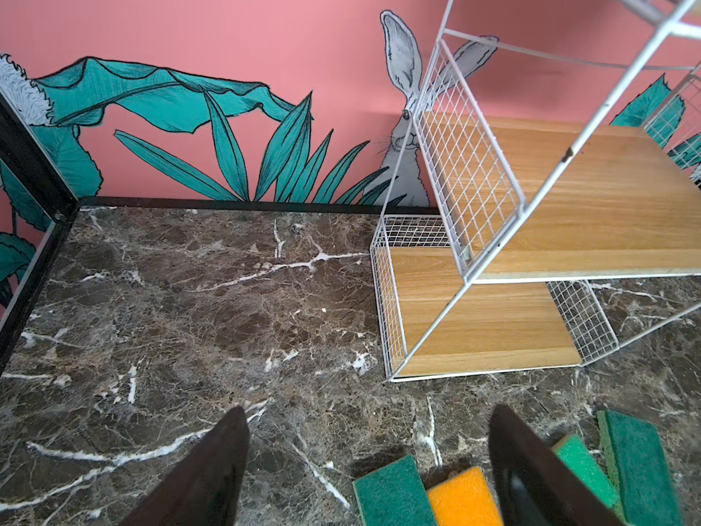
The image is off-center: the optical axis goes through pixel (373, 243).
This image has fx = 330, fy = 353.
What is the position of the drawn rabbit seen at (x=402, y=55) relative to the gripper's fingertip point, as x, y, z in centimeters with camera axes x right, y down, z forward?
(5.0, -27.3, 33.5)
